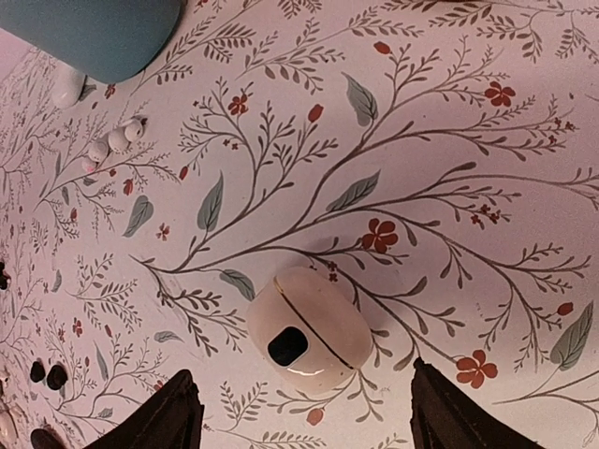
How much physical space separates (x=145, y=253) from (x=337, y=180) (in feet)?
0.417

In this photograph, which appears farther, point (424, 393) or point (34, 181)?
point (34, 181)

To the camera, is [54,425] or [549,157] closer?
[549,157]

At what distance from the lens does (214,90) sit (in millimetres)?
178

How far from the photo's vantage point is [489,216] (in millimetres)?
121

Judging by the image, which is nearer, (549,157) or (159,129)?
(549,157)

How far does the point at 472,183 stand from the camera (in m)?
0.125

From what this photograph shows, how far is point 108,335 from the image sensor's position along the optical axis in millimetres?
193

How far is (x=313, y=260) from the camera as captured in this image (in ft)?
0.481

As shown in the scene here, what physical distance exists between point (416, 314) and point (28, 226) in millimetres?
369

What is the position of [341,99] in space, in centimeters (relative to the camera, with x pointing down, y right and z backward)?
(-6.1, 2.0, -15.0)

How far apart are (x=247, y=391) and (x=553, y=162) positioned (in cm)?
18.8

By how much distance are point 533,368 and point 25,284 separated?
429 millimetres

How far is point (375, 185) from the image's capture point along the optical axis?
140 millimetres

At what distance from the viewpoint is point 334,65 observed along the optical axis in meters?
0.153

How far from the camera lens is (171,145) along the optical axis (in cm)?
18.5

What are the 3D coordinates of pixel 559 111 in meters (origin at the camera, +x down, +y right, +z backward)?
(-0.053, 0.123, -0.111)
